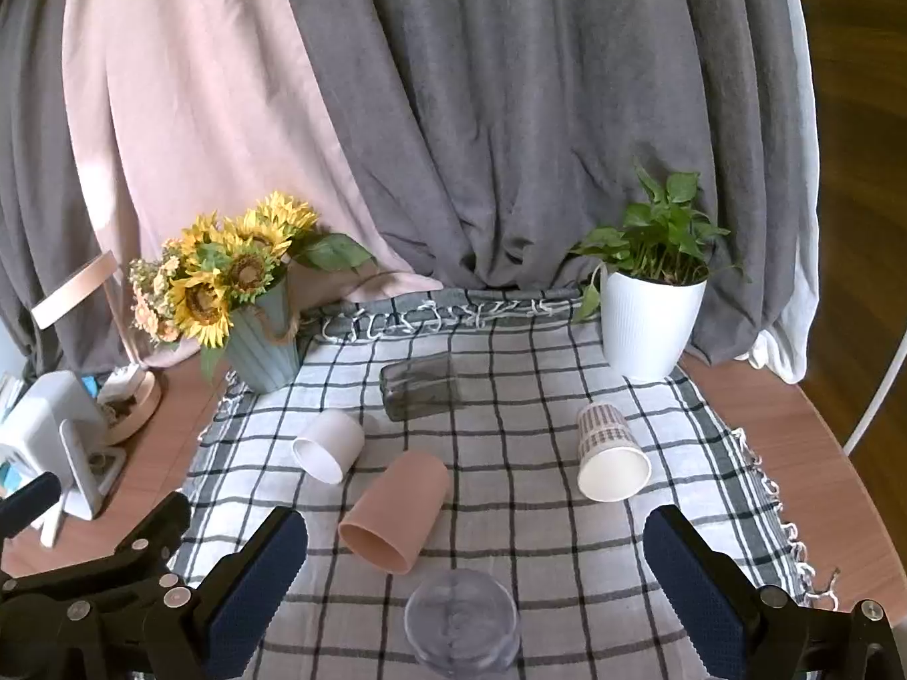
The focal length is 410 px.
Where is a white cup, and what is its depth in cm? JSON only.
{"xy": [328, 447], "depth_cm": 40.7}
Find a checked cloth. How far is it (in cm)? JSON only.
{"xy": [535, 600], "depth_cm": 32.4}
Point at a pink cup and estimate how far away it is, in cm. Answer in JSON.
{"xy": [395, 512], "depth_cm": 33.8}
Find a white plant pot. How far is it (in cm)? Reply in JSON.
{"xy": [652, 326], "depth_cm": 46.6}
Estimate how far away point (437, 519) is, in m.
0.398
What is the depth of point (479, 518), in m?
0.395
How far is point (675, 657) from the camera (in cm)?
26.2
